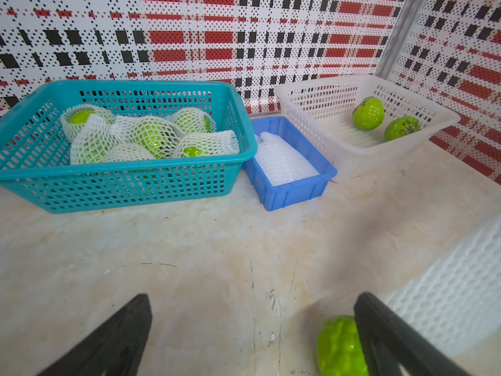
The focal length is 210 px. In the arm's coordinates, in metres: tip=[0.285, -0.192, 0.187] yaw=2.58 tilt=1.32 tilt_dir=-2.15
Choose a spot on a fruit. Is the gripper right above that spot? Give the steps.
Fruit: pixel (337, 345)
Spot straight below the gripper: below the picture
Offset right in the picture ≈ 0.091 m
Offset up in the picture ≈ 0.018 m
Picture right, in the arm's axes = (cos(yaw), sin(yaw)) = (cos(2.58), sin(2.58)) = (-0.846, 0.533)
Picture up, in the arm's axes = (-sin(yaw), cos(yaw)) = (-0.533, -0.846)
Move = offset right × picture right + offset up × picture up = 0.091 × (-0.846, 0.533) + 0.018 × (-0.533, -0.846) = (-0.087, 0.033) m
New position = tip + move = (0.285, -0.192) + (-0.087, 0.033) = (0.198, -0.159) m
Length of the move = √((-0.087)² + 0.033²) = 0.093 m
Lined up (within 0.02 m)? 0.093 ≥ 0.02, so no
